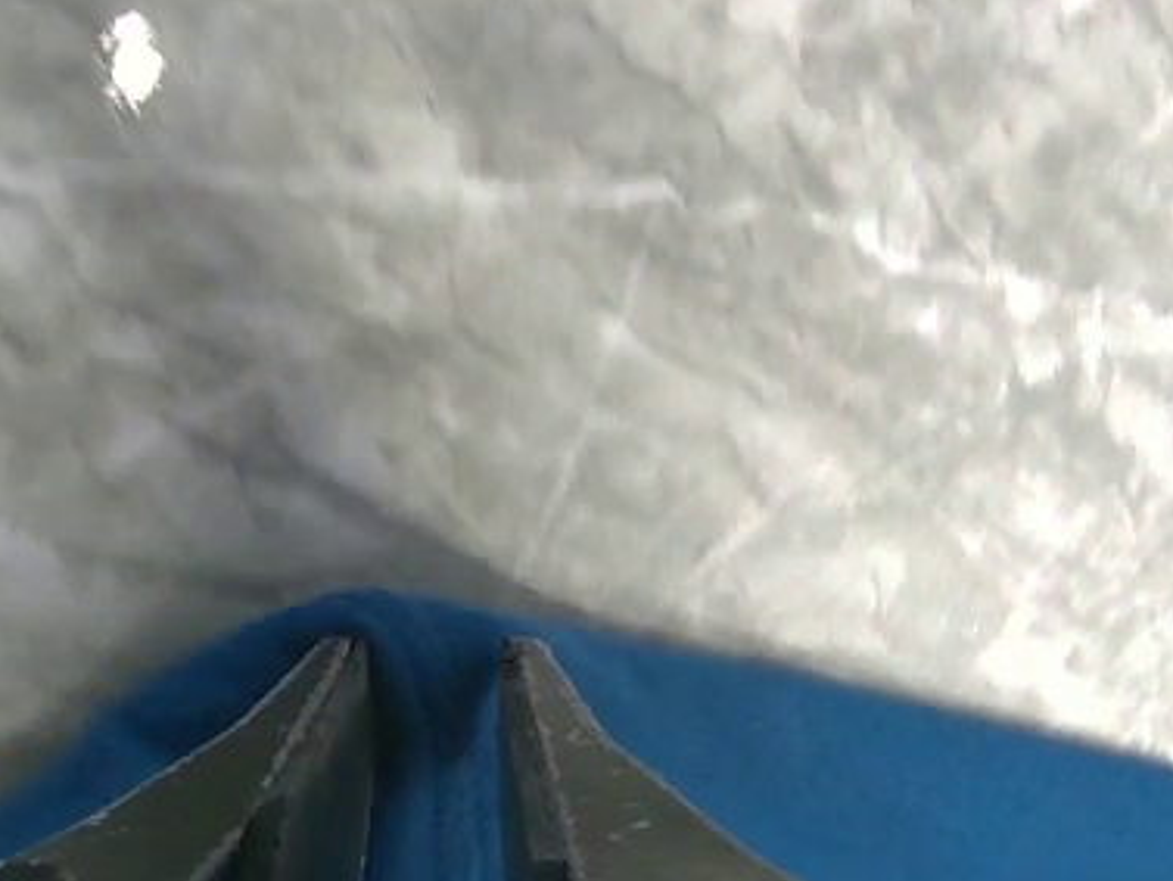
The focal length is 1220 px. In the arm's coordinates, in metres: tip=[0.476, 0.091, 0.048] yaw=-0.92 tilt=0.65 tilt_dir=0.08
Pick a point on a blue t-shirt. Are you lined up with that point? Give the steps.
Blue t-shirt: pixel (987, 792)
Going straight down, the gripper lands at: (358, 563)
Error right in the picture ≈ 0.130 m
Error up in the picture ≈ -0.067 m
Picture right, in the arm's axes = (cos(yaw), sin(yaw)) = (cos(-0.92), sin(-0.92)) = (0.606, -0.796)
Picture up, in the arm's axes = (-sin(yaw), cos(yaw)) = (0.796, 0.606)
Move = error right · picture right + error up · picture up = 0.130 · (0.606, -0.796) + (-0.067) · (0.796, 0.606) = (0.025, -0.144) m
New position = tip + move = (0.476, 0.091) + (0.025, -0.144) = (0.501, -0.053) m
Length of the move = √(0.025² + (-0.144)²) = 0.146 m
Lined up (within 0.02 m)? 0.146 ≥ 0.02, so no
